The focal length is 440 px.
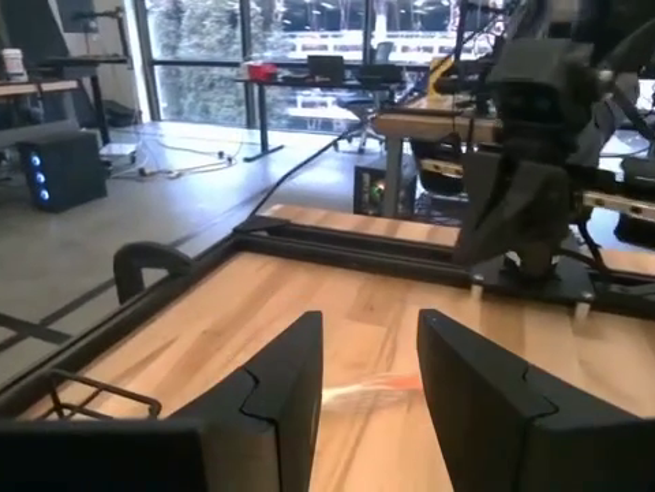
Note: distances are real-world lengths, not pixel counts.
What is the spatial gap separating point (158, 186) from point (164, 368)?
3.552m

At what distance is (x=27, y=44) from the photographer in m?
3.316

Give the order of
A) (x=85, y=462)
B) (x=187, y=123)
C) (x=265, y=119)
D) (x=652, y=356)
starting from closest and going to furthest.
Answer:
(x=85, y=462), (x=652, y=356), (x=265, y=119), (x=187, y=123)

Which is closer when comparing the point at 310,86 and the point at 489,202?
the point at 489,202

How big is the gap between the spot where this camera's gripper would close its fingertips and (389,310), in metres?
0.359

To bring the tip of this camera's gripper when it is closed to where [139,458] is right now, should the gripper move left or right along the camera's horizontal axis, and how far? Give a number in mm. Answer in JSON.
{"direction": "left", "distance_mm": 27}

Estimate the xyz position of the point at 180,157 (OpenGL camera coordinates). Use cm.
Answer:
(-140.2, 84.1, -424.5)

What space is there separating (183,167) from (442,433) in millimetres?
4216

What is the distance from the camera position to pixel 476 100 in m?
1.608

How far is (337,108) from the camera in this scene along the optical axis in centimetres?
436.8

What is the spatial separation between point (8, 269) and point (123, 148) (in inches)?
82.82

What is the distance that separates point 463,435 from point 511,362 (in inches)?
0.64

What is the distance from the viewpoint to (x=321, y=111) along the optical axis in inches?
175.49

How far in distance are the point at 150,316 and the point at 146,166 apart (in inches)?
154.48

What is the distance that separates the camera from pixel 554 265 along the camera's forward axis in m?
0.481

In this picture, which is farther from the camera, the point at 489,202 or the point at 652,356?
the point at 652,356

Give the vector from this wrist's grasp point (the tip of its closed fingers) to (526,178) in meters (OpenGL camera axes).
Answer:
(0.115, 0.063, -0.171)

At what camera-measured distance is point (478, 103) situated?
161.2 cm

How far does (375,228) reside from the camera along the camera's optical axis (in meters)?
0.665

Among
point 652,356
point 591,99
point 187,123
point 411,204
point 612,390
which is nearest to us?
point 591,99

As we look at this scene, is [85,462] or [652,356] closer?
[85,462]

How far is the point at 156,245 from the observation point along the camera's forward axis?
505mm

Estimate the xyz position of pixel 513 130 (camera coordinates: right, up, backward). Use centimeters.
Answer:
(12.9, 8.0, -30.4)

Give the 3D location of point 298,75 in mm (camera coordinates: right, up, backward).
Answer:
(-250, 1448, -3777)

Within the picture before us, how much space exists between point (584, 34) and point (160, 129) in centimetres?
538.3

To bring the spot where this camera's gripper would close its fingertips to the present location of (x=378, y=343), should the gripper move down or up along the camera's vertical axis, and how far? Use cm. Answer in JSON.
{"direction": "down", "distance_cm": 7.1}

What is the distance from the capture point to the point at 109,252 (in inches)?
100.49
